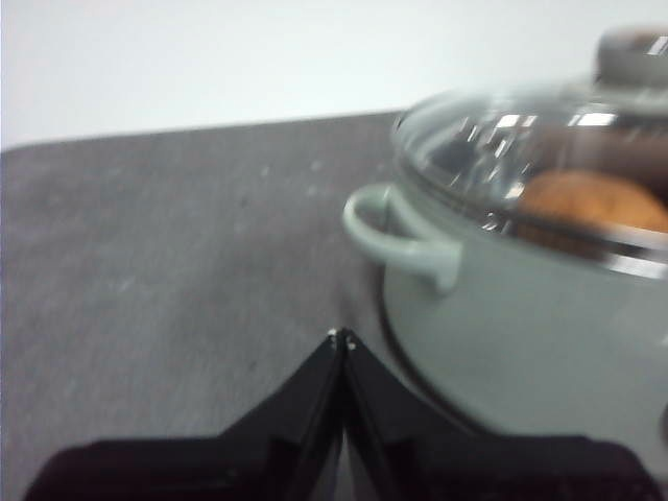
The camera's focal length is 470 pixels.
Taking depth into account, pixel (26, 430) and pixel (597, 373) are 308 mm apart.
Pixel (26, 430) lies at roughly 281 mm from the camera.
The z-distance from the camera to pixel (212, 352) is 330 mm.
